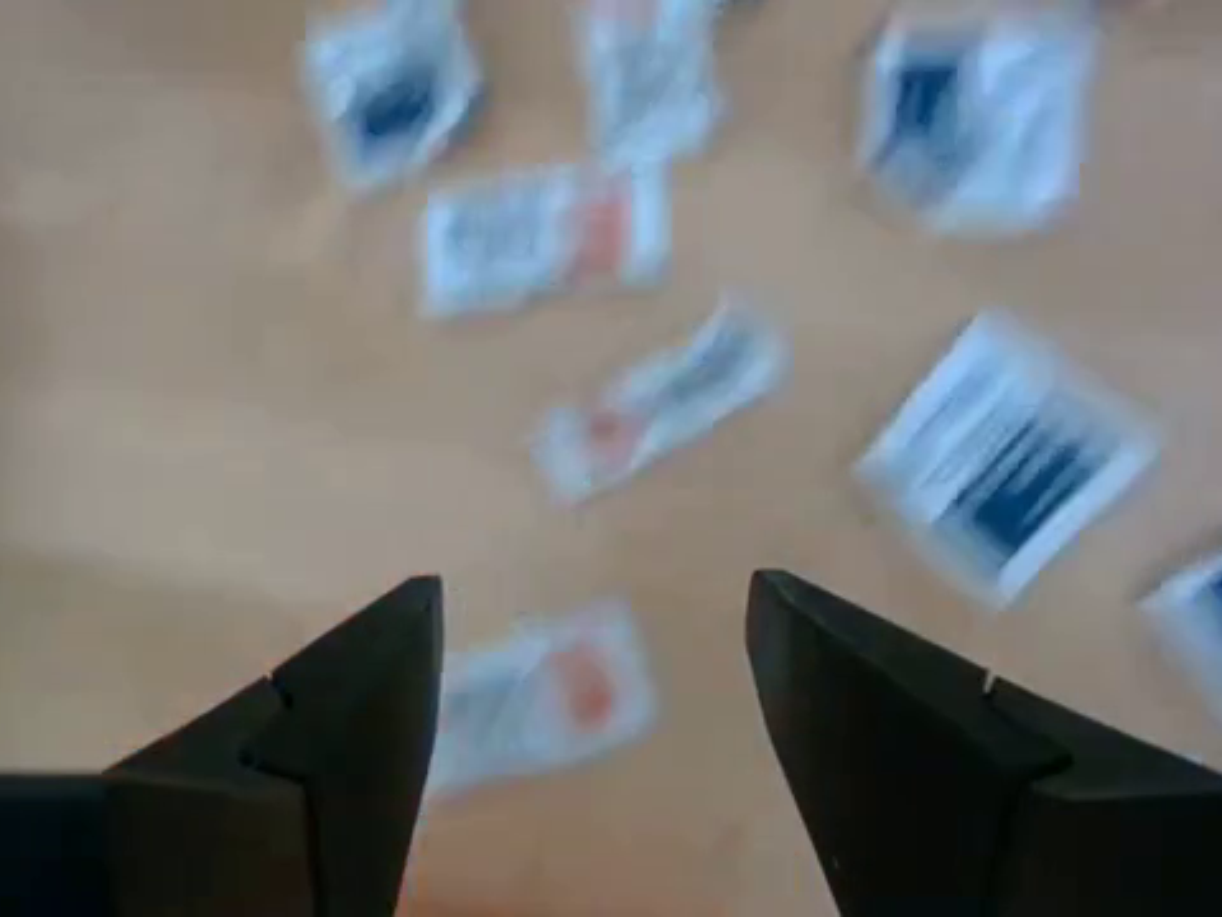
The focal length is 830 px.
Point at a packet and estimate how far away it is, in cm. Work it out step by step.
Pixel: (1006, 459)
Edge pixels: (929, 549), (1074, 375)
Size in pixels = √((1074 − 929)² + (549 − 375)²) = 226 px
True size ≈ 5.2 cm
Distance from the camera = focal length × true size / size in pixels = 830 × 5.2 / 226 = 19.1 cm
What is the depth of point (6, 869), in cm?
3.6
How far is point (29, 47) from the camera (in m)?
0.250
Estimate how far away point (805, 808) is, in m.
0.090
